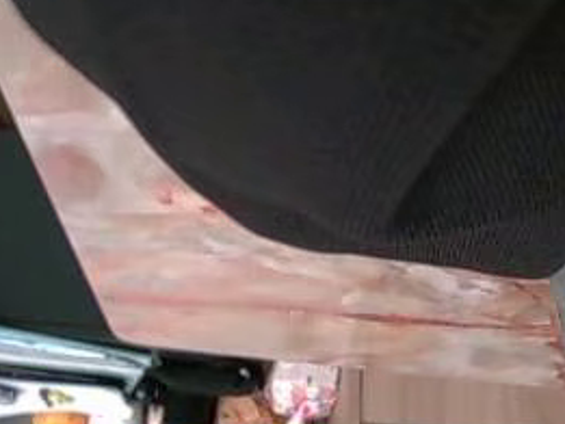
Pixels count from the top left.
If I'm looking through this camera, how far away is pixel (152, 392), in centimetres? ~137.2 centimetres
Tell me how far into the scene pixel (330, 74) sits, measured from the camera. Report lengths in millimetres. ~71 millimetres
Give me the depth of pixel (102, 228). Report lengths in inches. ~19.5 inches
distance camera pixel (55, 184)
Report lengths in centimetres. ~44.4 centimetres
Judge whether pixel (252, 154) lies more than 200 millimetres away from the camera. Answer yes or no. No
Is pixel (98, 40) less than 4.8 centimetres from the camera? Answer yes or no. No
